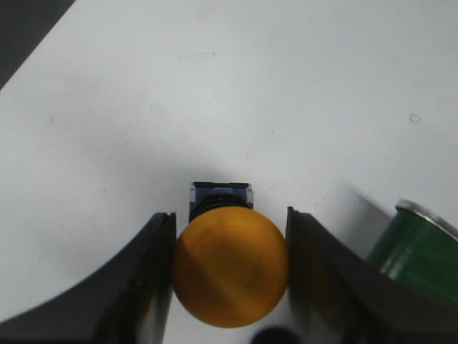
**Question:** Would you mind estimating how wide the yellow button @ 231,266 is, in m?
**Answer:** Roughly 0.037m.

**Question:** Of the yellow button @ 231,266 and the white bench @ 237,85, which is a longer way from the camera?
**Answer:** The white bench is further.

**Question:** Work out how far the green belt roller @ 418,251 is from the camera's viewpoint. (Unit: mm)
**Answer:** Looks like 176mm.

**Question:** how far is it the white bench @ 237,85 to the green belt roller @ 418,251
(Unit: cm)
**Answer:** Estimated: 14.5cm.

